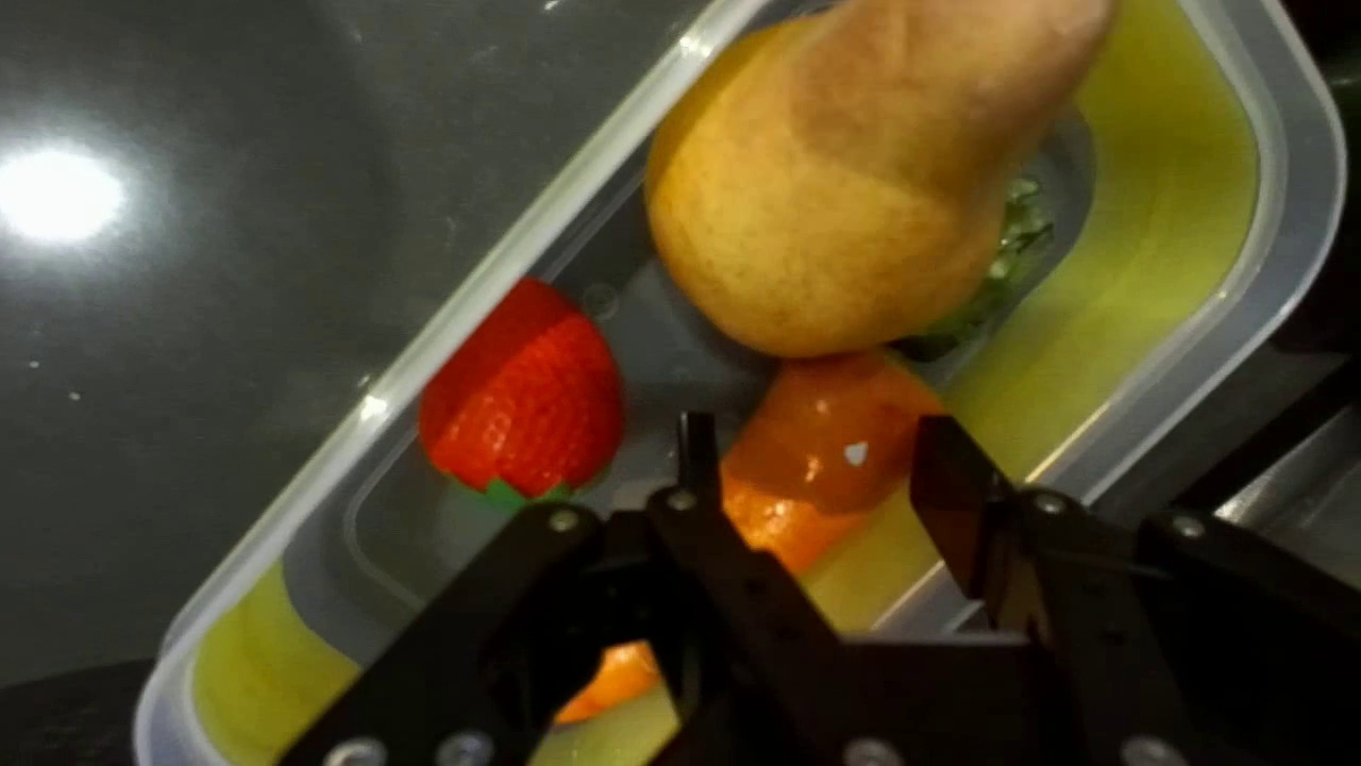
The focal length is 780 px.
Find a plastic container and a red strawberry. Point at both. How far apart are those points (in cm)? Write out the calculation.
Plastic container: pixel (1188, 168), depth ~ 18.1 cm
Red strawberry: pixel (522, 400), depth ~ 16.2 cm
Difference across the image ~ 15.9 cm
Depth difference = 18.1 - 16.2 = 1.9 cm
Straight-line distance = sqrt(difference across the image**2 + depth difference**2) = sqrt(15.9**2 + 1.9**2) = 16.0 cm
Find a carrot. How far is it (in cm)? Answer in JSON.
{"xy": [820, 455], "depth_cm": 17.2}
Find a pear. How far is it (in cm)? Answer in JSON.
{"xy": [843, 145], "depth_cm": 12.8}
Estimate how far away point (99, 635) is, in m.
0.205
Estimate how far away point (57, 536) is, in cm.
19.5
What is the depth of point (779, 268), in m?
0.142
